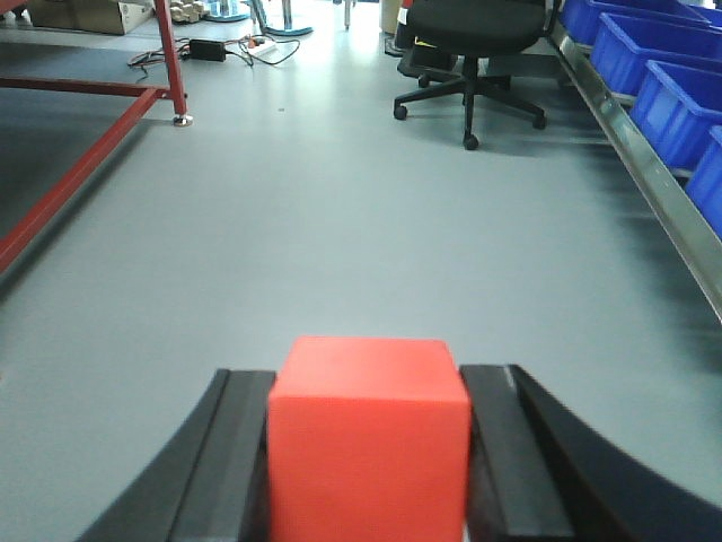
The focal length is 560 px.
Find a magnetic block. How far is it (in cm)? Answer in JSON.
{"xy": [369, 414], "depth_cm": 8.9}
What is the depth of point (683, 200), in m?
1.301
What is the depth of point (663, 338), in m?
1.430
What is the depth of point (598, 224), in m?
1.815
